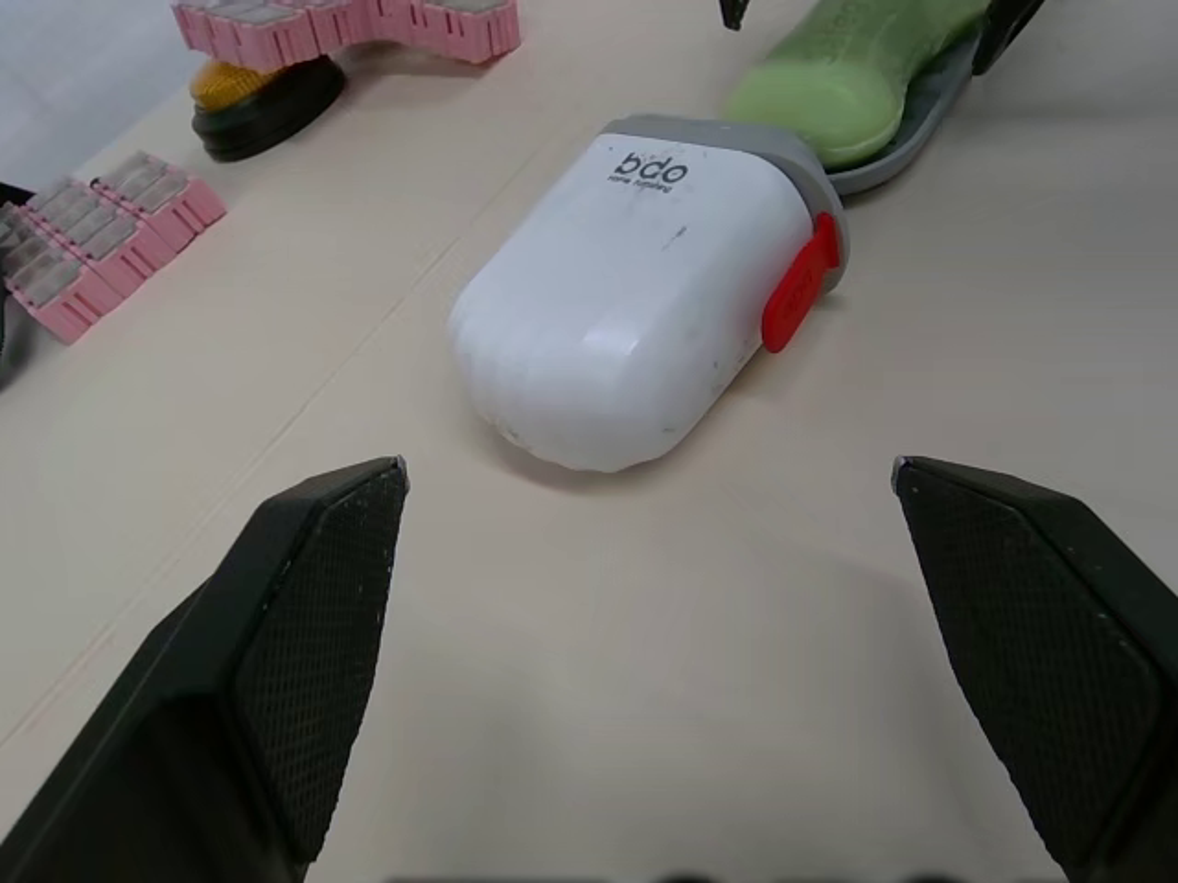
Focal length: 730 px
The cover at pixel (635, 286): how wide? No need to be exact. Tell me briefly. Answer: 0.09 m wide.
